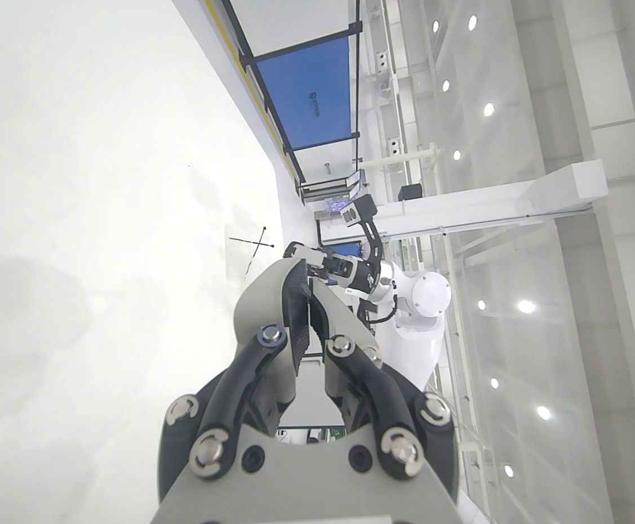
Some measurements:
[INFO] depth of the point at (114, 160): 218 mm
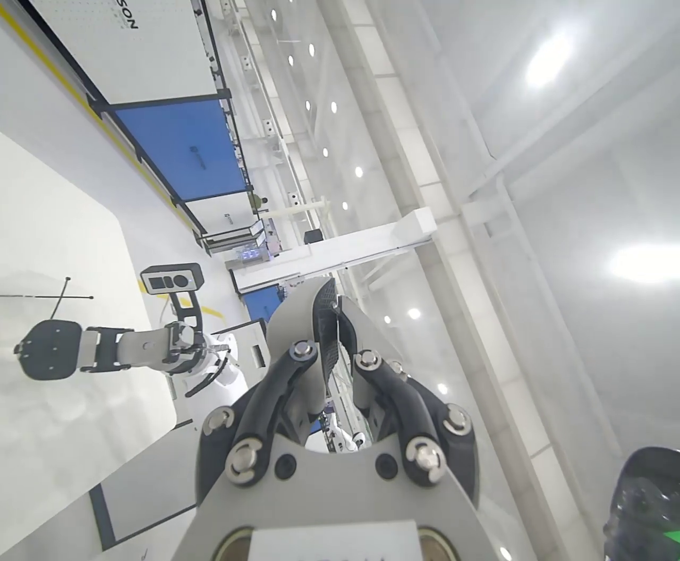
[INFO] depth of the point at (165, 84): 1722 mm
